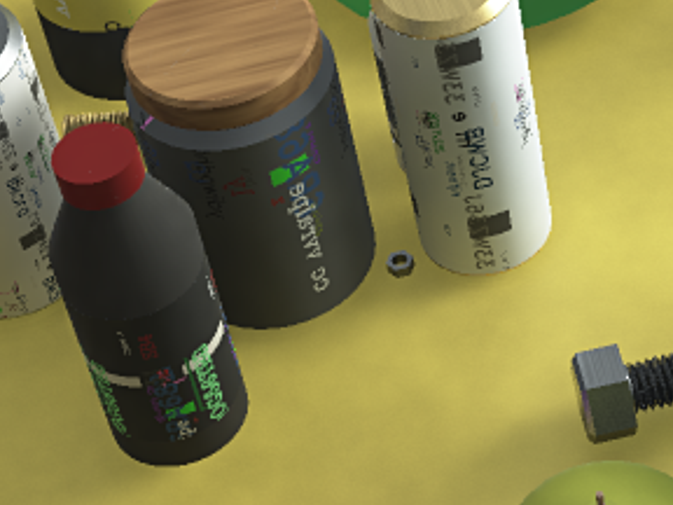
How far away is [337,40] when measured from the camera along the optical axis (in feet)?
3.586

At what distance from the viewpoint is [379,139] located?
1046 millimetres

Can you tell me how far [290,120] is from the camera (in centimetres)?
90.7

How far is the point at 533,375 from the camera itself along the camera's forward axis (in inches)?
37.14
